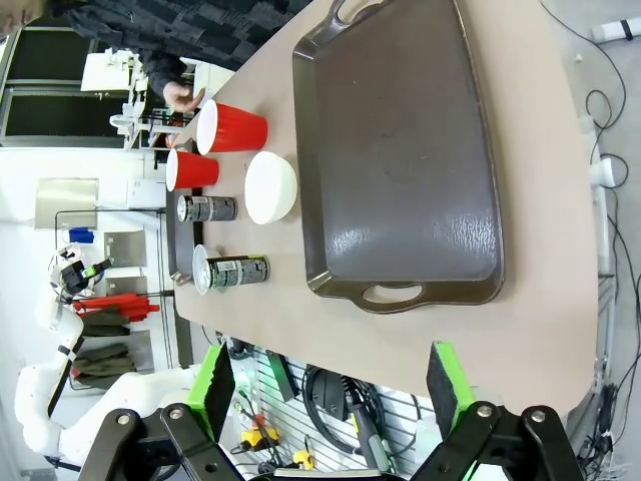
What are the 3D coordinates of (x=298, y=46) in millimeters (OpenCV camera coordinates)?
(-41, -308, 496)

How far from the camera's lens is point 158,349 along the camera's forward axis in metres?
4.01

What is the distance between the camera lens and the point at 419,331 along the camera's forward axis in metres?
0.39

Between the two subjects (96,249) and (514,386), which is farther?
(96,249)

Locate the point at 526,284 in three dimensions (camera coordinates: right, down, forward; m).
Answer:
(0.179, 0.032, 0.289)

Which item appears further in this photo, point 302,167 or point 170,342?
point 170,342

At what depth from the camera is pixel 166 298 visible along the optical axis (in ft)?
13.34

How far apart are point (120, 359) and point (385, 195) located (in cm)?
443.0

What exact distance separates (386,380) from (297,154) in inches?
13.03

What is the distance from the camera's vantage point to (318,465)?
802 millimetres

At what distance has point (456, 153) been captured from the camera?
339 millimetres

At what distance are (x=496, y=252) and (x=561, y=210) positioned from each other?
0.07 metres

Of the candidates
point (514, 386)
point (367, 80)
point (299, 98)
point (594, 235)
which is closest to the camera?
point (594, 235)

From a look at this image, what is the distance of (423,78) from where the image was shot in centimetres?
36.2

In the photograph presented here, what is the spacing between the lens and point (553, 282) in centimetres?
26.9

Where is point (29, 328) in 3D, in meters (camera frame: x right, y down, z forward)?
(-3.481, 0.936, 3.193)

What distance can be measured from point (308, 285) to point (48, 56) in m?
4.58

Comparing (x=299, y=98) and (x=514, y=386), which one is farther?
(x=299, y=98)

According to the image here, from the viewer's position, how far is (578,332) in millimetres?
249

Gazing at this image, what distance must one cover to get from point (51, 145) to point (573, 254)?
15.102ft

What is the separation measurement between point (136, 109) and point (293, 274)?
2.52m

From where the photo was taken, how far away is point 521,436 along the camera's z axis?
0.08 meters

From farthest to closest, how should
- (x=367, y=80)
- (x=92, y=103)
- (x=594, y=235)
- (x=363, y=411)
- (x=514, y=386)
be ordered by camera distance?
1. (x=92, y=103)
2. (x=363, y=411)
3. (x=367, y=80)
4. (x=514, y=386)
5. (x=594, y=235)
